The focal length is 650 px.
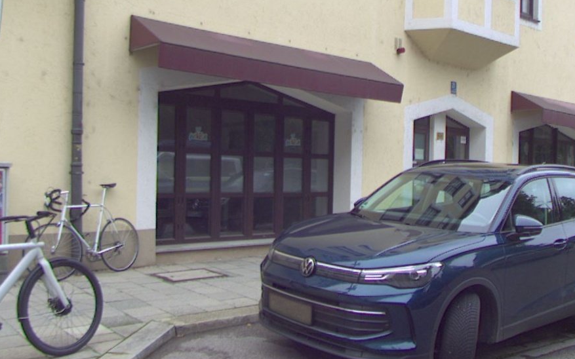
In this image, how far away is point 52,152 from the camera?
798cm

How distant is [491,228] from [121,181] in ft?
16.9

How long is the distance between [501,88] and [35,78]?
10661 millimetres

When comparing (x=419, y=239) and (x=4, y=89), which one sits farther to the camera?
(x=4, y=89)

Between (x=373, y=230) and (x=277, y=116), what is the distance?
5.99 m

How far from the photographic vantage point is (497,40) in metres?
13.4

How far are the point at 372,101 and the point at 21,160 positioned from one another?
6454mm

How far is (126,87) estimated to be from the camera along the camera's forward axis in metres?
8.65

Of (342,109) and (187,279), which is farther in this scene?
(342,109)

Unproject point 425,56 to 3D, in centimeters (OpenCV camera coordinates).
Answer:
(274, -236, 1295)

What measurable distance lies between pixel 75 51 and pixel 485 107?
31.2 feet

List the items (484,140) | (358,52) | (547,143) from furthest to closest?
(547,143)
(484,140)
(358,52)

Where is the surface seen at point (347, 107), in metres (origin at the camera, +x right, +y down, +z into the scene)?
(1.06, -1.24, 11.57)

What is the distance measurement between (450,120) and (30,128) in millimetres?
10501

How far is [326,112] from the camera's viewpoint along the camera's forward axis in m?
11.8

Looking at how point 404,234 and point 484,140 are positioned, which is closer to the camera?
point 404,234

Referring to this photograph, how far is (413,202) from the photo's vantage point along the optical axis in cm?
685

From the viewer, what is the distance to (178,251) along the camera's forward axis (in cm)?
927

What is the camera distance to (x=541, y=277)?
5.48 meters

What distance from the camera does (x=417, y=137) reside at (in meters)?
13.8

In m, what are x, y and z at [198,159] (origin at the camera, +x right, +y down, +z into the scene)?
(-1.36, -0.29, 9.96)

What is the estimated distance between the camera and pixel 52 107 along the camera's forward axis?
26.2 ft

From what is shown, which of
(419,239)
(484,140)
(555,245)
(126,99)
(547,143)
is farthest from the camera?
(547,143)
